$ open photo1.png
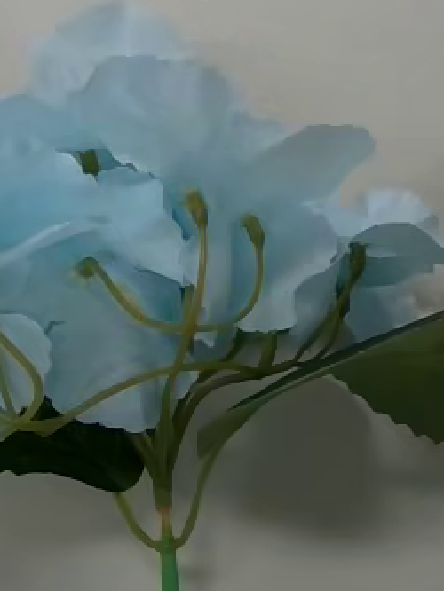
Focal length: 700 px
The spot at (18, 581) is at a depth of 185 mm.
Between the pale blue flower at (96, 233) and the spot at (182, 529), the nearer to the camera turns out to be the pale blue flower at (96, 233).
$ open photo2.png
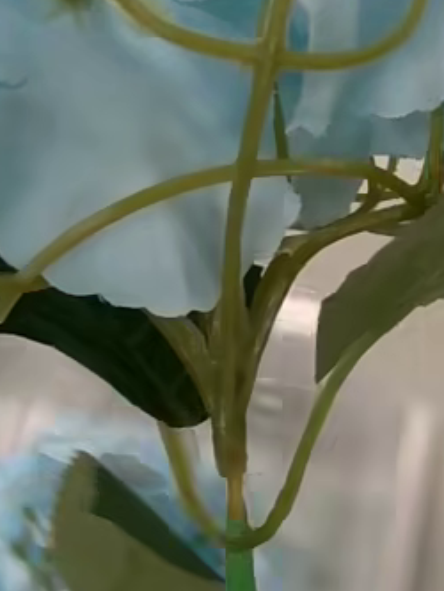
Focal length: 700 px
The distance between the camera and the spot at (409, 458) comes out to 353 mm.
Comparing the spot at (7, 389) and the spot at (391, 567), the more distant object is the spot at (7, 389).
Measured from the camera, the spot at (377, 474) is 353 mm away.
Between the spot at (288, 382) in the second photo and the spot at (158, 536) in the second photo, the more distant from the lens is the spot at (288, 382) in the second photo.
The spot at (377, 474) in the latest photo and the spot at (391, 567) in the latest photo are 46 mm apart.
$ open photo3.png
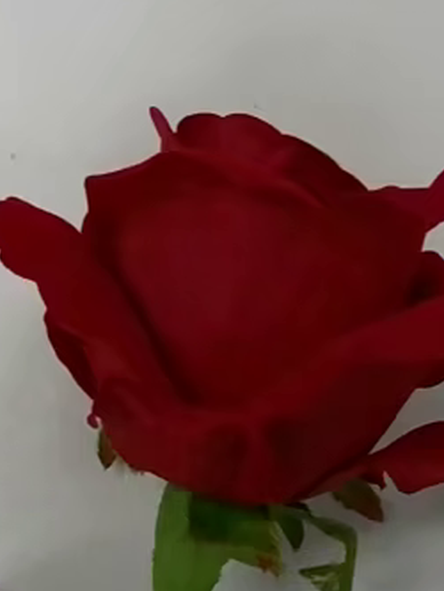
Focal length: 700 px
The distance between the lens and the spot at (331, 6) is 180 mm.
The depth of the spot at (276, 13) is 180 mm.
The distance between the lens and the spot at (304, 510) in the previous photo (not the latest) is 356 mm.
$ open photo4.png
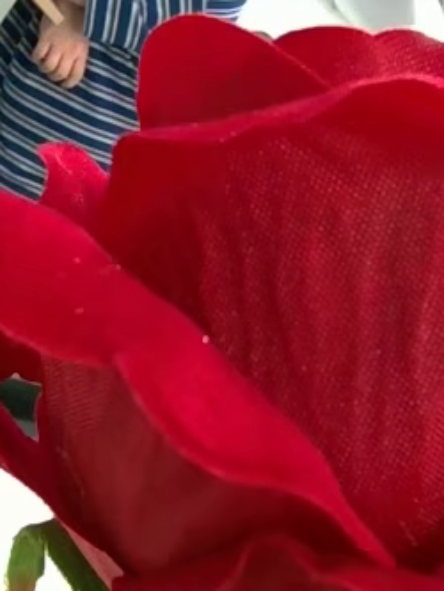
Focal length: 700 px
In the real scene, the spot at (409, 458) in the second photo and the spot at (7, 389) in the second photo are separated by 223 mm, point to point.
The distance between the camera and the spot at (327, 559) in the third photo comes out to 153 mm.
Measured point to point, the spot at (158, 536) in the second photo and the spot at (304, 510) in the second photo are 100 mm apart.
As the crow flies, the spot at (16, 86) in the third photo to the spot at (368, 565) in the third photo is 145 mm.
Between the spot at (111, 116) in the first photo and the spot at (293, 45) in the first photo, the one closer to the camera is the spot at (111, 116) in the first photo.
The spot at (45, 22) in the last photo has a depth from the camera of 1278 mm.
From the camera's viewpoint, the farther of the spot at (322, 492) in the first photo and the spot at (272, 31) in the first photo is the spot at (272, 31) in the first photo.
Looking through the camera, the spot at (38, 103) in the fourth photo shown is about 1311 mm away.
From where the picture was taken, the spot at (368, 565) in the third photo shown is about 153 mm away.
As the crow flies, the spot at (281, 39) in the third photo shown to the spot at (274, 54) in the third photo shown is 4 mm.
